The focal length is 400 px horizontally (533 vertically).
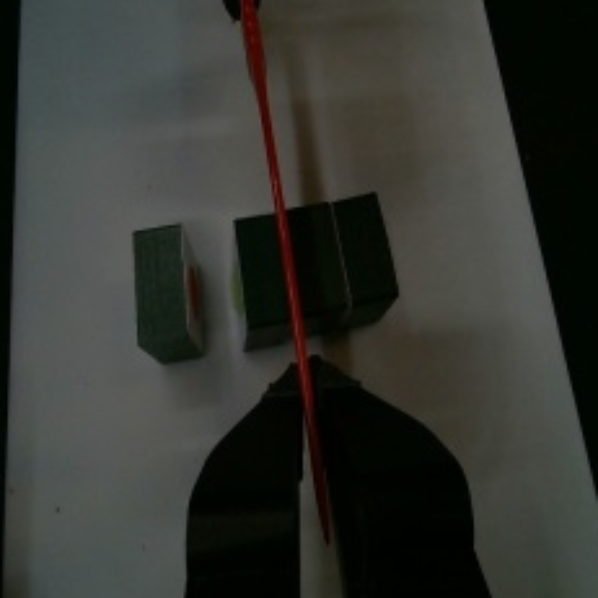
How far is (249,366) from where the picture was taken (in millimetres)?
174

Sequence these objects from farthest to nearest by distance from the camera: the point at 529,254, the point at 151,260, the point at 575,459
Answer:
the point at 529,254, the point at 575,459, the point at 151,260

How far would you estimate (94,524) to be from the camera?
0.157m

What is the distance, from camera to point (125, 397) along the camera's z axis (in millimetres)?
169

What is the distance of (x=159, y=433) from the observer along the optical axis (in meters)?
0.166

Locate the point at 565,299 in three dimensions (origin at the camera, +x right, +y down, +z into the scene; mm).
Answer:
(125, 0, 185)

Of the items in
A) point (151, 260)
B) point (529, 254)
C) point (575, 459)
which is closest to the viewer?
point (151, 260)

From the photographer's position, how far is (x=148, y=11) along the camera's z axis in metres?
0.212

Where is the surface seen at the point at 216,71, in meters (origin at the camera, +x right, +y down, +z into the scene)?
(-0.042, -0.088, 0.206)

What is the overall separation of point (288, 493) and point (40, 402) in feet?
0.472

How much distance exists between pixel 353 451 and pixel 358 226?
82 mm

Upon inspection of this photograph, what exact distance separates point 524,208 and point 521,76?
60mm

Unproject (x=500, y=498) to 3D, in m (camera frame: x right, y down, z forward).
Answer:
(0.084, 0.062, 0.164)

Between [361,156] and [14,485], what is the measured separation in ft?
0.614

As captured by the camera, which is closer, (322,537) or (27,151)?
(322,537)

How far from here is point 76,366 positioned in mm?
171

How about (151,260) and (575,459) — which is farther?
(575,459)

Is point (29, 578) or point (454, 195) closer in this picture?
point (29, 578)

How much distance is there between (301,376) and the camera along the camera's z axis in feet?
0.374

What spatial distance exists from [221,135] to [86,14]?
0.300 feet

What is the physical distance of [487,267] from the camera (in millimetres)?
188

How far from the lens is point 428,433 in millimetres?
85

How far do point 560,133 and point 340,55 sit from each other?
118 millimetres
